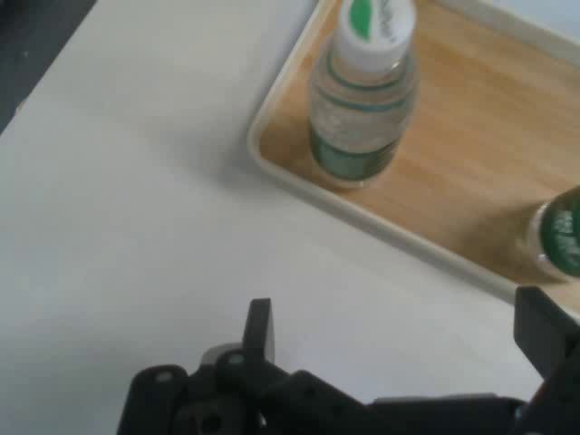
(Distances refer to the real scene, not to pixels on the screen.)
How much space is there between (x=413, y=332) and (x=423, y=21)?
238 mm

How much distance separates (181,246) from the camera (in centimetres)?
39.4

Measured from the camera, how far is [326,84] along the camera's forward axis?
0.874 feet

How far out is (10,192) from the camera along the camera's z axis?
1.321 ft

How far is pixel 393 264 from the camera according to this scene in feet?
1.286

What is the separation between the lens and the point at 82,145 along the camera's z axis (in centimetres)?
40.9

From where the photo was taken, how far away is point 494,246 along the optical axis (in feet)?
1.293

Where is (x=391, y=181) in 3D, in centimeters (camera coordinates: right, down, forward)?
(7.4, -2.6, 40.4)

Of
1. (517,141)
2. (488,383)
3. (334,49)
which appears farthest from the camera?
(517,141)

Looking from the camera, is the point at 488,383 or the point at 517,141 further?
the point at 517,141

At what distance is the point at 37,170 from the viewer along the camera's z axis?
1.331 ft

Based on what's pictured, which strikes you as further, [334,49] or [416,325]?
[416,325]

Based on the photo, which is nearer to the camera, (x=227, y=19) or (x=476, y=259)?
(x=476, y=259)

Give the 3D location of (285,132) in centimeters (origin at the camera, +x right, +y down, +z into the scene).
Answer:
(-0.4, -6.3, 41.1)

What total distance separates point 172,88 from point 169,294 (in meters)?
0.156

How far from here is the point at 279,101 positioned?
1.361 feet

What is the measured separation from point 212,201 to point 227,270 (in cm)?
5.2

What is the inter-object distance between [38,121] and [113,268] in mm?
127

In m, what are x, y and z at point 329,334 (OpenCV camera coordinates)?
(0.027, 0.083, 0.383)

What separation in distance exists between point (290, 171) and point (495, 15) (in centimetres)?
19.8

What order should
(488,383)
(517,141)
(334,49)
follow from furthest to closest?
1. (517,141)
2. (488,383)
3. (334,49)

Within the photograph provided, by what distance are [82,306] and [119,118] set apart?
141 millimetres

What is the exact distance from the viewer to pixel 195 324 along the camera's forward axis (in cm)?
38.4
